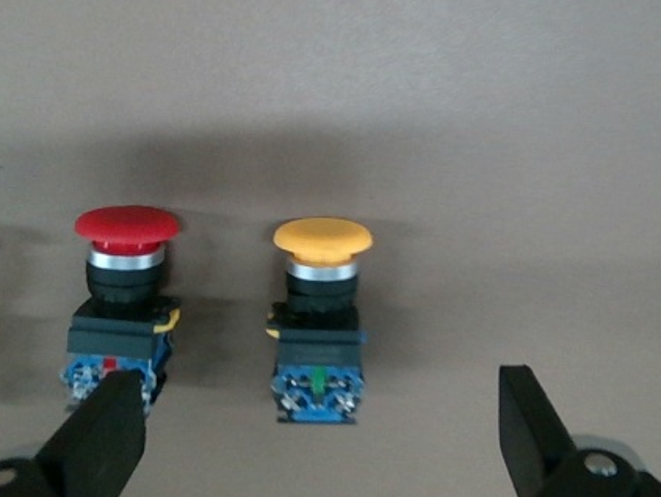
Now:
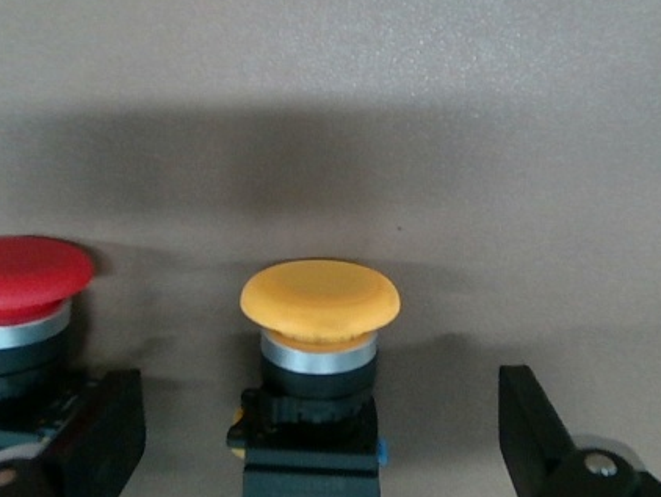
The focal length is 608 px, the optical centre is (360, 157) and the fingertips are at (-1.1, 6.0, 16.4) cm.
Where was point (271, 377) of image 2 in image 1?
[293, 284]
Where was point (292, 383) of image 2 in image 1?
[306, 287]
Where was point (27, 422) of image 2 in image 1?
[143, 316]
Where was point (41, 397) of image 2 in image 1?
[148, 305]
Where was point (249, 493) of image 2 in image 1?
[281, 357]
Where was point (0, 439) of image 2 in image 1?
[127, 326]
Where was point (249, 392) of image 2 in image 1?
[278, 304]
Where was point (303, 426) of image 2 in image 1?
[313, 314]
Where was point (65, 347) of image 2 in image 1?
[161, 275]
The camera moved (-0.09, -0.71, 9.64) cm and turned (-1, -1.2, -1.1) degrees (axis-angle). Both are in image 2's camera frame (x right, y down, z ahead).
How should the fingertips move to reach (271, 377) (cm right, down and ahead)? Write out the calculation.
Same point in image 1: (293, 284)
Lens distortion: small
Without the rotation = (293, 284) rotated by (1, 1.2, 1.1) degrees = (304, 272)
Disparity in y = 272 − 377 = -105 px
Pixels from centre = 272 − 157 = 115 px
Depth = (focal length × move down − pixels from centre × move ahead) / disparity = (608 × (-0.71) − 115 × 9.64) / (-105) = (-431.68 − 1108.6) / (-105) = -1540.28 / (-105) = 14.7 cm
Right of the camera = (x − centre x) × depth / focal length = (271 − 360) × 14.7 / 608 = -2.2 cm
Down from the camera = (y − centre y) × depth / focal length = (377 − 157) × 14.7 / 608 = 5.3 cm
Offset = (right, down, depth) − fingertips = (-2.2, 5.3, 14.7) − (-1.1, 6.0, 16.4) = (-1.1, -0.7, -1.7) cm
Between the fingers? yes
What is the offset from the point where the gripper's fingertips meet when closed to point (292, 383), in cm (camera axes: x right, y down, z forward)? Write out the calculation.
Same point in image 1: (306, 287)
Lens distortion: small
Without the rotation = (306, 287) rotated by (1, 1.2, 1.1) degrees = (317, 275)
Disparity in y = 275 − 383 = -108 px
Pixels from centre = 275 − 157 = 118 px
Depth = (focal length × move down − pixels from centre × move ahead) / disparity = (608 × (-0.71) − 118 × 9.64) / (-108) = (-431.68 − 1137.52) / (-108) = -1569.2 / (-108) = 14.5 cm
Right of the camera = (x − centre x) × depth / focal length = (292 − 360) × 14.5 / 608 = -1.6 cm
Down from the camera = (y − centre y) × depth / focal length = (383 − 157) × 14.5 / 608 = 5.4 cm
Offset = (right, down, depth) − fingertips = (-1.6, 5.4, 14.5) − (-1.1, 6.0, 16.4) = (-0.5, -0.6, -1.9) cm
Between the fingers? yes
